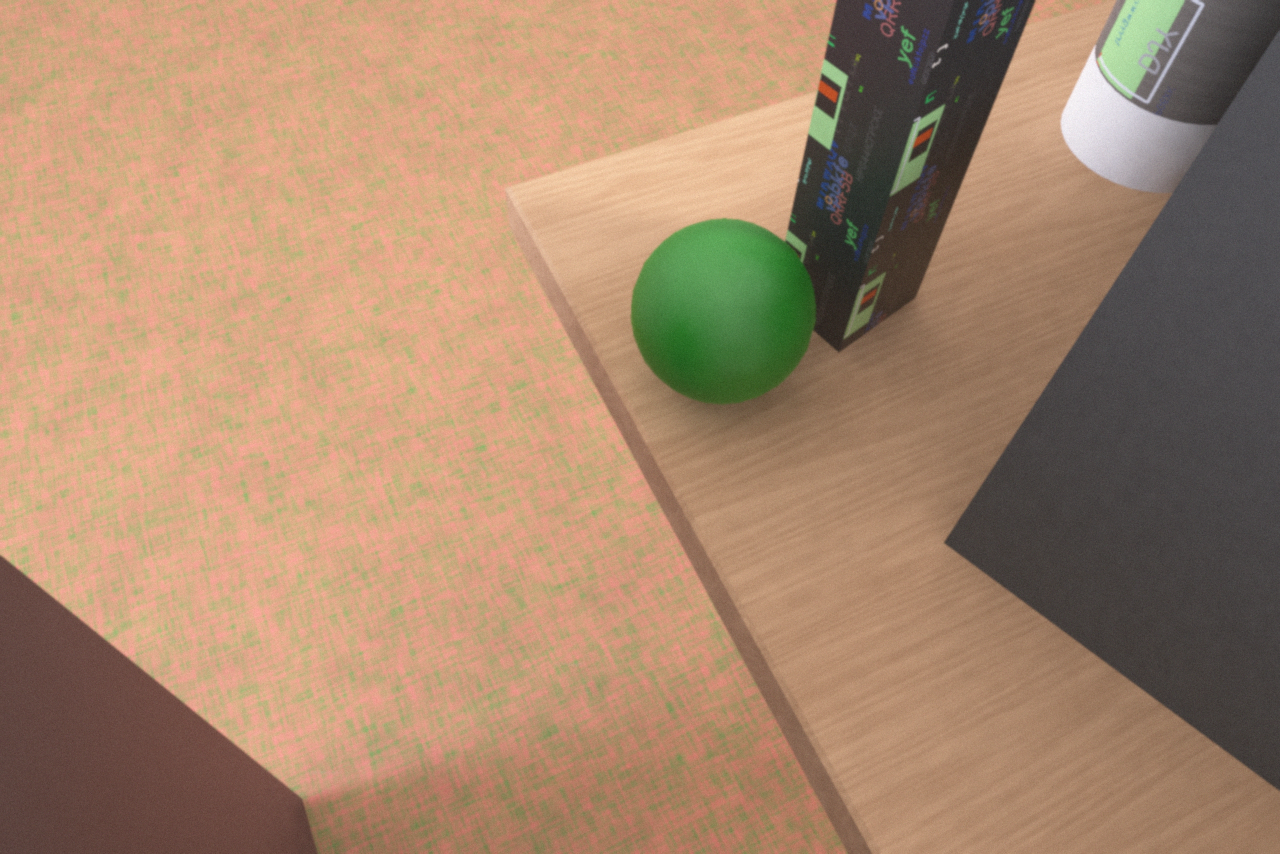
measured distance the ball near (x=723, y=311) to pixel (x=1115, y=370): 5.0 inches
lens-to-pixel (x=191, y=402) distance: 50.2 inches
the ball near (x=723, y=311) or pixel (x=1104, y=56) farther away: Pixel (x=1104, y=56)
